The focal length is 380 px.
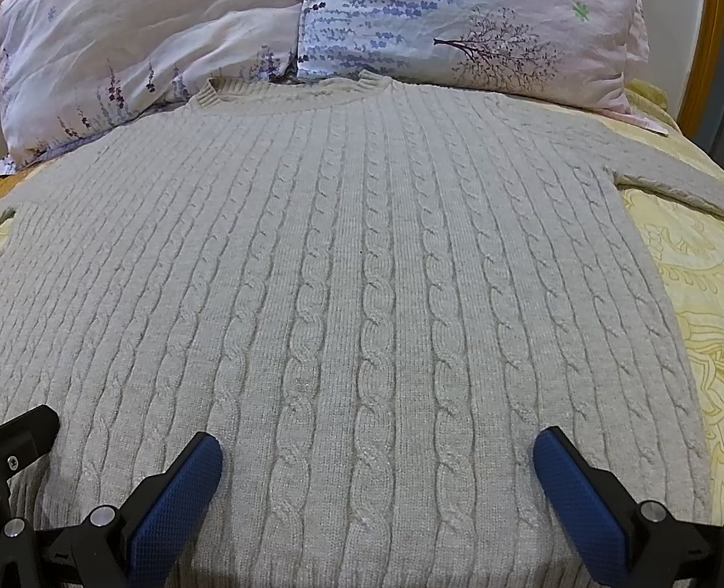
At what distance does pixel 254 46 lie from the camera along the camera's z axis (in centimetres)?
35.3

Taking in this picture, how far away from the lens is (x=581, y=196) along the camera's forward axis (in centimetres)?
20.5

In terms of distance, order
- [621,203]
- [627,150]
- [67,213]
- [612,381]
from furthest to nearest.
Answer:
[627,150] → [67,213] → [621,203] → [612,381]

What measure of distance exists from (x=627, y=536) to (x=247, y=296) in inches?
6.10

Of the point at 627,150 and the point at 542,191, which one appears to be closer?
the point at 542,191

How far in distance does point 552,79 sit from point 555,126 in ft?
0.37

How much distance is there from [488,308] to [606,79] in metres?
0.41

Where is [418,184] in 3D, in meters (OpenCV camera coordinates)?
(0.033, -0.065, 0.213)

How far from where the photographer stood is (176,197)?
0.729 feet

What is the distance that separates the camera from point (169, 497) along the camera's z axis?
0.239 ft

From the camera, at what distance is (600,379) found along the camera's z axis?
12.0cm

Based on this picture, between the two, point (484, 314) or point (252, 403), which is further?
point (484, 314)

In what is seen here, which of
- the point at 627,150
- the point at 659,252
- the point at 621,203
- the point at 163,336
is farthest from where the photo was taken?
the point at 627,150

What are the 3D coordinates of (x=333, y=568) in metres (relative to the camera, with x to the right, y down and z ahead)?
(-0.009, 0.076, 0.084)

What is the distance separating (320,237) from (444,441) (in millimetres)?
112

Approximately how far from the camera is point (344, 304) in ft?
0.49

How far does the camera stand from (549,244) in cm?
17.3

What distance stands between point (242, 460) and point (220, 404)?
23 mm

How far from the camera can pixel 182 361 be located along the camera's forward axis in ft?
0.44

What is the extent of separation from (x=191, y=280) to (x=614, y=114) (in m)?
0.50

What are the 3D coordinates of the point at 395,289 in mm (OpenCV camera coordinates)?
(14, -2, 156)

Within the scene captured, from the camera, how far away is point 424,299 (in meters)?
0.15

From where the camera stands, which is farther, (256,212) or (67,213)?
(67,213)
